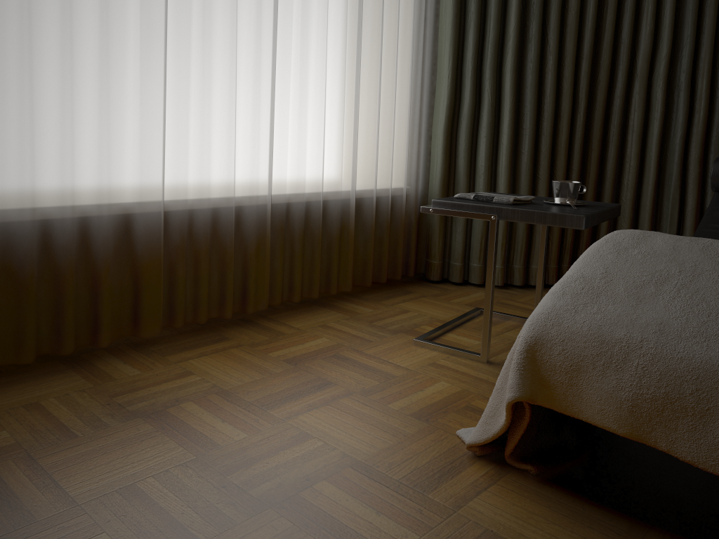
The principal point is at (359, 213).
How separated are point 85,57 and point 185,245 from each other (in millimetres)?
677

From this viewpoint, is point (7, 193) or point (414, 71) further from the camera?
point (414, 71)

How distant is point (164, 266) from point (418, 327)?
0.97 meters

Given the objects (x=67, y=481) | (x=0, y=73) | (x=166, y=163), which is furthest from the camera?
(x=166, y=163)

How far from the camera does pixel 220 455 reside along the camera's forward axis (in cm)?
140

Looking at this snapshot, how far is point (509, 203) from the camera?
2.04m

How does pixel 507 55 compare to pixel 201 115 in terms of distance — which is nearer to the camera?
pixel 201 115

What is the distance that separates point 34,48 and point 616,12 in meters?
2.61

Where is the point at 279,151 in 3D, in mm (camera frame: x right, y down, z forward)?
(-309, -240, 2404)

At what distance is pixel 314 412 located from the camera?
64.3 inches

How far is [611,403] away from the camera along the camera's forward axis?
1.19 m

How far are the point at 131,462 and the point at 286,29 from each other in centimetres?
161

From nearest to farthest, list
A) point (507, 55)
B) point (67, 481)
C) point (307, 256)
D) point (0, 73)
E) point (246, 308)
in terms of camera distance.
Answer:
point (67, 481) → point (0, 73) → point (246, 308) → point (307, 256) → point (507, 55)

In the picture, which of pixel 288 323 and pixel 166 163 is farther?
pixel 288 323

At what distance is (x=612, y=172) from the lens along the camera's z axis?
311cm

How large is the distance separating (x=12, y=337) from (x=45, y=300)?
0.44ft

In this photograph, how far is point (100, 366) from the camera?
1882 millimetres

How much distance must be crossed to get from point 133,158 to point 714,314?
166 centimetres

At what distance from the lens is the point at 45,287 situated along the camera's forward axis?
6.00 feet

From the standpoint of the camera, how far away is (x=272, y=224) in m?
2.44

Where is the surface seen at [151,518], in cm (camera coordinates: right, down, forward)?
(-39, 57, 116)

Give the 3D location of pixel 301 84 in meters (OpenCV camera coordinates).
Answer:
(-0.23, -0.50, 2.42)

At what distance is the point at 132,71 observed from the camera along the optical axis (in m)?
1.95
